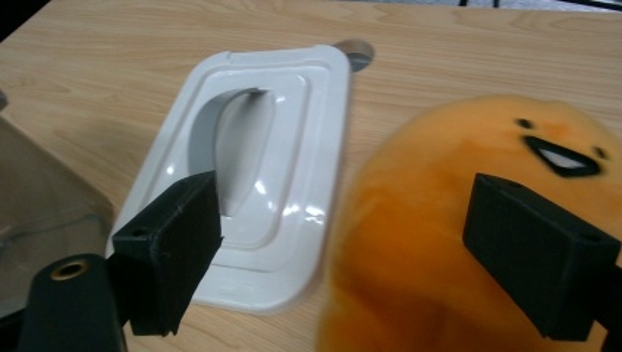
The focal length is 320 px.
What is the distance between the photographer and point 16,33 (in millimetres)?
494

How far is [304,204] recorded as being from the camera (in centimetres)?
22.6

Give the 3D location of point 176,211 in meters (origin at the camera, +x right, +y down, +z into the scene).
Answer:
(-0.031, 0.008, 0.073)

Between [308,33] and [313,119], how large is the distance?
0.129 meters

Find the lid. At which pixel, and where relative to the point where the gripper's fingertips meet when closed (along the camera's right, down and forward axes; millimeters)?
[257,169], offset (-50, -11, 137)

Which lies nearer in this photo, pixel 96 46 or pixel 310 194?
pixel 310 194

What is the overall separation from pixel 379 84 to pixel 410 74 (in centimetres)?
2.8

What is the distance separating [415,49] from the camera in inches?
11.49

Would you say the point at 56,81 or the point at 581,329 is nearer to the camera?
the point at 581,329

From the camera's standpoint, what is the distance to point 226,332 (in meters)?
0.201

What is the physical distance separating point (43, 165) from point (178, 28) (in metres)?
0.261

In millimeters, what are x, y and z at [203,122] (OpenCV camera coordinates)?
(-78, -39, 232)

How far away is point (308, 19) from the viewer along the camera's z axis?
1.149 ft

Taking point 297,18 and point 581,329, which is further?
point 297,18

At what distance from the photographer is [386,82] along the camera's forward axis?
27.9cm

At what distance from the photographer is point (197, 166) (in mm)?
226

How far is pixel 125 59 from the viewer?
38.9cm

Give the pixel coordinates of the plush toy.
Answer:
[418,229]

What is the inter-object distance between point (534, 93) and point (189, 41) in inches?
14.03
